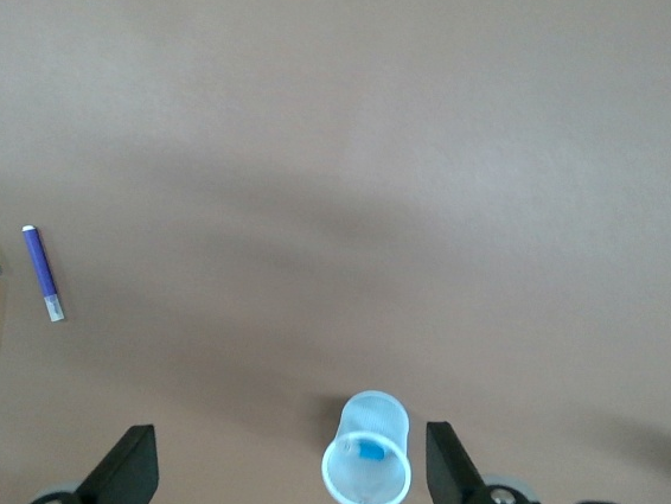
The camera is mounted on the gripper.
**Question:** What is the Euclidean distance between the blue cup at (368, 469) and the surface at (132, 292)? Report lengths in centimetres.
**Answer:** 37.0 centimetres

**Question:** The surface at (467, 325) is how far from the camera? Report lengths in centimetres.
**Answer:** 51.7 centimetres

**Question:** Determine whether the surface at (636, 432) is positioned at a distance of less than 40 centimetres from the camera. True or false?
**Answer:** false

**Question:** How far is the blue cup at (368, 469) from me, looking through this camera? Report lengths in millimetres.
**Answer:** 522 millimetres

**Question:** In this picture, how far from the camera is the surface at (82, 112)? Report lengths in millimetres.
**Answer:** 572 millimetres

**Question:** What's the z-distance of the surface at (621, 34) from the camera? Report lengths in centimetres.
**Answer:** 45.3 centimetres

